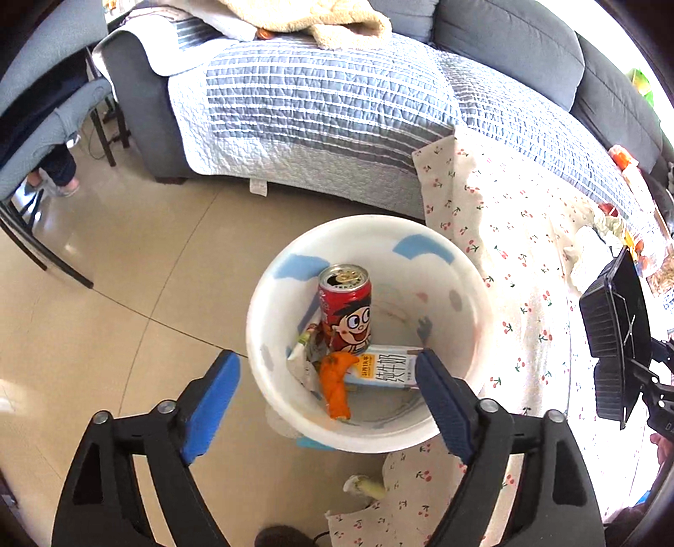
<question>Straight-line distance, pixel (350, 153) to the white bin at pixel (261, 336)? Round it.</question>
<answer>0.36 m</answer>
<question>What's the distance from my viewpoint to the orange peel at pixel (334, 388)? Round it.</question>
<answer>0.25 m</answer>
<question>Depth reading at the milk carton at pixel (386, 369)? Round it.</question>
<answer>0.27 m</answer>
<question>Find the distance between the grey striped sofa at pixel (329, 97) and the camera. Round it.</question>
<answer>0.33 m</answer>
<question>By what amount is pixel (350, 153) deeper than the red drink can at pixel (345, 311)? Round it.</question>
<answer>0.17 m</answer>
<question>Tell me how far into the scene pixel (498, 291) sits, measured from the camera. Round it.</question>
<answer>0.19 m</answer>
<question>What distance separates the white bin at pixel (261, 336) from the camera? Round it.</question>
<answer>0.18 m</answer>
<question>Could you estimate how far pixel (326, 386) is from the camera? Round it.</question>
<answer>0.25 m</answer>
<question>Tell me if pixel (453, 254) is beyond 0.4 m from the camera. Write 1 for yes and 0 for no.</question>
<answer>0</answer>
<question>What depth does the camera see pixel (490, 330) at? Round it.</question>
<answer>0.16 m</answer>
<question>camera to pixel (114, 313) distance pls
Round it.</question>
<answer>0.45 m</answer>
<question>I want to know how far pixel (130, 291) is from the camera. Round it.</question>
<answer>0.48 m</answer>
